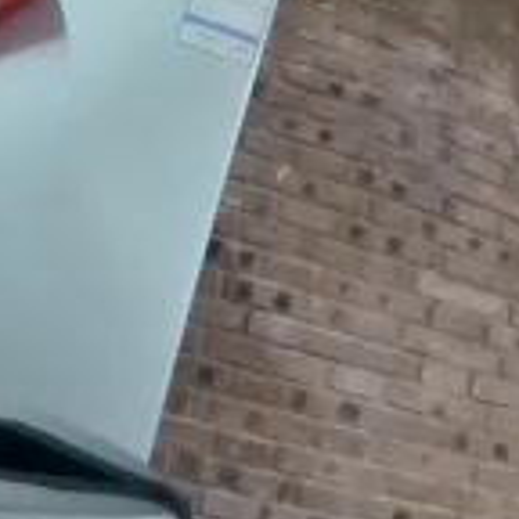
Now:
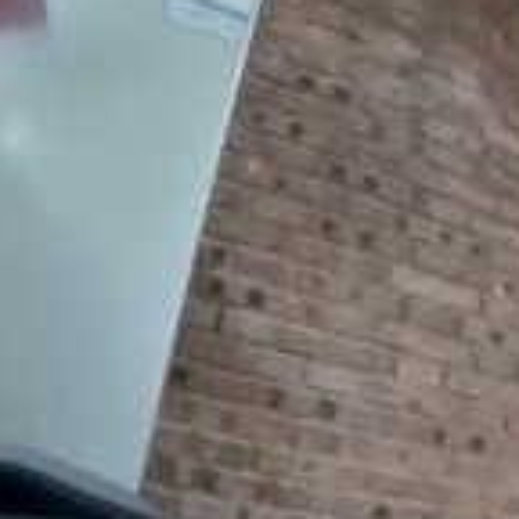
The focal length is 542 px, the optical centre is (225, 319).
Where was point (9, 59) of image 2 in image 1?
[34, 81]
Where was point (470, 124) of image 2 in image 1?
[501, 130]
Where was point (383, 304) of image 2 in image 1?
[410, 310]
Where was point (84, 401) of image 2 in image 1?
[97, 397]
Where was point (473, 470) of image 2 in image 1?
[497, 477]
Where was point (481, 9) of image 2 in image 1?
[514, 13]
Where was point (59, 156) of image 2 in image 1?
[79, 174]
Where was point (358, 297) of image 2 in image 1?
[385, 302]
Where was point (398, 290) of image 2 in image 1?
[425, 296]
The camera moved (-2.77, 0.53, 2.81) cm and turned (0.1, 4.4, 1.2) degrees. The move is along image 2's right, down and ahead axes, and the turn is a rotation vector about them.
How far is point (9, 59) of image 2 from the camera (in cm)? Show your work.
In image 1: (34, 81)
Lens distortion: too large to triangulate
Depth by eye ≈ 33.9 cm
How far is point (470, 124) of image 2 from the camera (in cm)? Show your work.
In image 1: (501, 130)
Lens distortion: too large to triangulate
Depth by eye ≈ 114.1 cm
